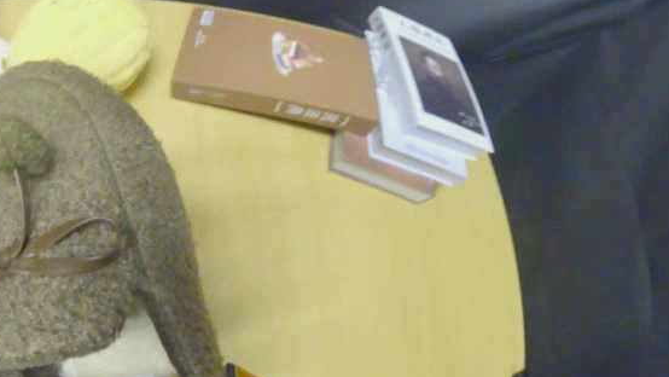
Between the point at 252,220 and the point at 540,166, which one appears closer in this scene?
the point at 252,220

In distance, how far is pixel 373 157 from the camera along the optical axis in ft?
1.742

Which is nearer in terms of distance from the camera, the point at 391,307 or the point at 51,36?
the point at 51,36

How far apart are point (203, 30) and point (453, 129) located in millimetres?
370

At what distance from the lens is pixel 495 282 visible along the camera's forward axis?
0.632 m

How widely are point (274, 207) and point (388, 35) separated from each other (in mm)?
366

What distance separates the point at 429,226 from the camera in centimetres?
58.9

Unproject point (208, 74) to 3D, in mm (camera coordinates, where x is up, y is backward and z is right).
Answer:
(160, -440, -142)

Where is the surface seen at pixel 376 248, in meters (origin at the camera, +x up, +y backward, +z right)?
(-0.088, -0.519, 0.057)

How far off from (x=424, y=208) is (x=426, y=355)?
246 millimetres

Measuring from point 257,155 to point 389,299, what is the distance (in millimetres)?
270

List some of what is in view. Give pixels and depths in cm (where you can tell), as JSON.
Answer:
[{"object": "fuzzy brown shoe", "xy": [69, 245]}, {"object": "desk", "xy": [359, 305], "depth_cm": 47.0}]

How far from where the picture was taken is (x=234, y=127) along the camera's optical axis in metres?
0.482

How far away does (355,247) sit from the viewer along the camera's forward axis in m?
0.502

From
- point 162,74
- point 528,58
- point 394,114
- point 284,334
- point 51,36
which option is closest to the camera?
point 51,36

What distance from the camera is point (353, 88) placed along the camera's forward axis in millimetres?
518

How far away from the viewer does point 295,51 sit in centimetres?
51.5

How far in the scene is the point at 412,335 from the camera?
49.6 cm
